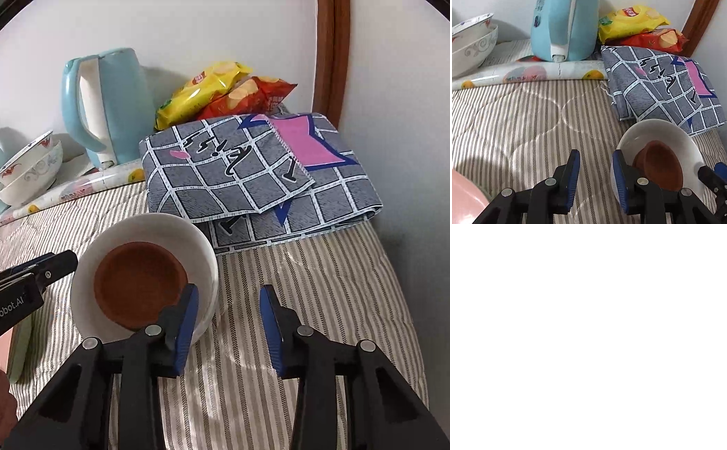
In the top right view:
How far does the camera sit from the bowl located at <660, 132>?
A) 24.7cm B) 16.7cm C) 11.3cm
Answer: B)
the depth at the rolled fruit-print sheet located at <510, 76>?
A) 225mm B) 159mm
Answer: A)
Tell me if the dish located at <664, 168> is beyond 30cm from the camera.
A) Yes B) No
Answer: B)
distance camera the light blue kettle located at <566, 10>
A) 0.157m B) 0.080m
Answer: A)
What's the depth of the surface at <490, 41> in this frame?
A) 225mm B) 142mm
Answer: A)
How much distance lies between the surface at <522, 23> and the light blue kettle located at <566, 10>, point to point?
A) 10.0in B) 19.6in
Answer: A)
